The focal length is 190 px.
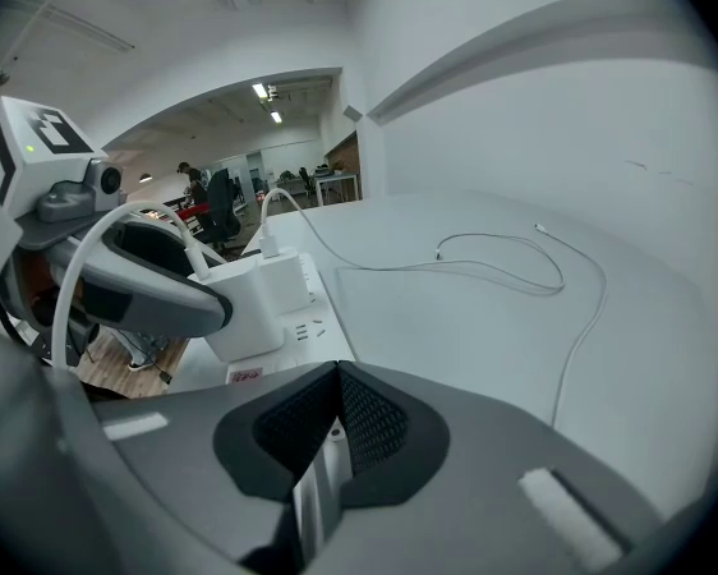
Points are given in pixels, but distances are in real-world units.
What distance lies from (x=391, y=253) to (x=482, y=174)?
1019 millimetres

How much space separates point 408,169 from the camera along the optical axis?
1.61 m

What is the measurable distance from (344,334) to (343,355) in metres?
0.03

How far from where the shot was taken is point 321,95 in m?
3.38

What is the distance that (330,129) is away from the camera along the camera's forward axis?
373.5cm

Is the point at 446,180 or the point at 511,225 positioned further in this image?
the point at 446,180

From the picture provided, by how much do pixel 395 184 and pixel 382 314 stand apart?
2.16m

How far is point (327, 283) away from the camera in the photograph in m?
0.26

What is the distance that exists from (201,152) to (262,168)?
6.374ft

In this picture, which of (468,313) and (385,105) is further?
(385,105)

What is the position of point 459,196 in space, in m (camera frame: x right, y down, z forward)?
(0.442, -0.385, 0.726)

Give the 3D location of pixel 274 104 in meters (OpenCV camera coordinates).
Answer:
(-2.077, -4.610, 3.247)

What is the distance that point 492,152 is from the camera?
0.75 m

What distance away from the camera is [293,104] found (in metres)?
3.56

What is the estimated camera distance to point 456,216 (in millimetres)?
473

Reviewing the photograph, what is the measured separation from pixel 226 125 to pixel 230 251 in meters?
4.62

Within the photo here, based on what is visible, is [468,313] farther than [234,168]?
No

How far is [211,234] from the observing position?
1.78 meters

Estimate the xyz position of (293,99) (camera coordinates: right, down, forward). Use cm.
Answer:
(-157.6, -472.2, 327.9)

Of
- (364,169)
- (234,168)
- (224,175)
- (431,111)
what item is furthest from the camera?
(234,168)

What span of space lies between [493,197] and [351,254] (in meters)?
0.76

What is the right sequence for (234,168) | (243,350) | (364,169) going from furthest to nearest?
(234,168), (364,169), (243,350)

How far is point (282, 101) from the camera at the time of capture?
3.27 meters
